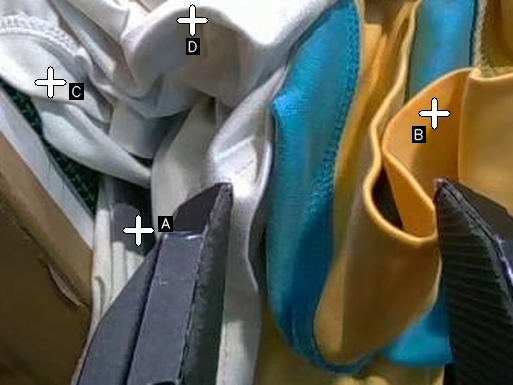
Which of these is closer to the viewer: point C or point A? Point C
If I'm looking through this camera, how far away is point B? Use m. About 0.138 metres
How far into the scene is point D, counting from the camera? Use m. About 0.159 metres
